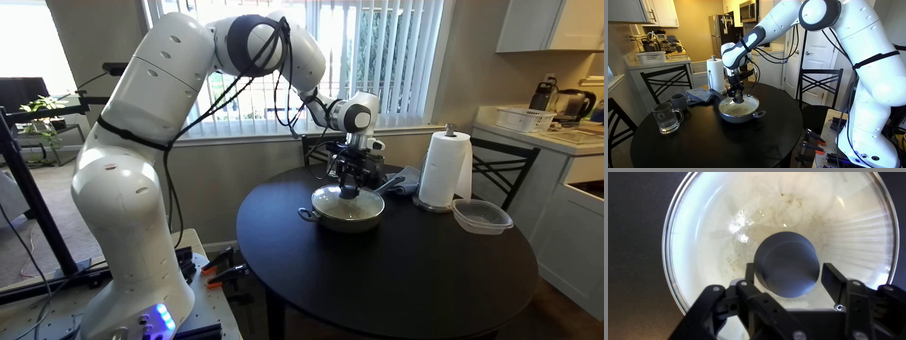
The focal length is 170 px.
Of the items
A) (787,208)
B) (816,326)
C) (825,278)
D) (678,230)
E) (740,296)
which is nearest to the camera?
(816,326)

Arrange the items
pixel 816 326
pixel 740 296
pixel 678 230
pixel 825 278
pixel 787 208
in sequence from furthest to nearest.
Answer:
pixel 787 208 > pixel 678 230 > pixel 825 278 > pixel 740 296 > pixel 816 326

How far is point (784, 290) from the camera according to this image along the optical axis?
0.16m

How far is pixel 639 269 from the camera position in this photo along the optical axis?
0.881 ft

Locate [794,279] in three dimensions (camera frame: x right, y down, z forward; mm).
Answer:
(34, 22, 162)

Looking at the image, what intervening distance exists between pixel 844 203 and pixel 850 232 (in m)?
0.04

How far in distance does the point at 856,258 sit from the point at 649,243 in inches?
11.90

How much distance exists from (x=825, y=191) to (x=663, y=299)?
29.8cm

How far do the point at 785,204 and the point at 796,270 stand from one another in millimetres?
124

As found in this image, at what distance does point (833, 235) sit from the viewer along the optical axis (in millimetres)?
249

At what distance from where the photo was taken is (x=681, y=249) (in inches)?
8.57

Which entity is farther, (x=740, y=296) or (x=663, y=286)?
(x=663, y=286)

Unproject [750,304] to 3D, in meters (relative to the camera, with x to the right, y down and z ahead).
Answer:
(-0.004, 0.027, 0.097)

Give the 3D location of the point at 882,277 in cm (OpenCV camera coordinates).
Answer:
(15.3, 2.5, 21.2)

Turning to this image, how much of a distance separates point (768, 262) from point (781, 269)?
1.4 centimetres

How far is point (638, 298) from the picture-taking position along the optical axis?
0.28 meters

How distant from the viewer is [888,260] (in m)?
0.21

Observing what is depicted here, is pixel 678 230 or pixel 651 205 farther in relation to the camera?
pixel 651 205

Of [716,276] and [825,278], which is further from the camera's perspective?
[716,276]

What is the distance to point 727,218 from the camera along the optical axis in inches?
9.56

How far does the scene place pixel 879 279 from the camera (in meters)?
0.21

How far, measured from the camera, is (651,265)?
26.7 centimetres

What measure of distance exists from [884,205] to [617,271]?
15.01 inches
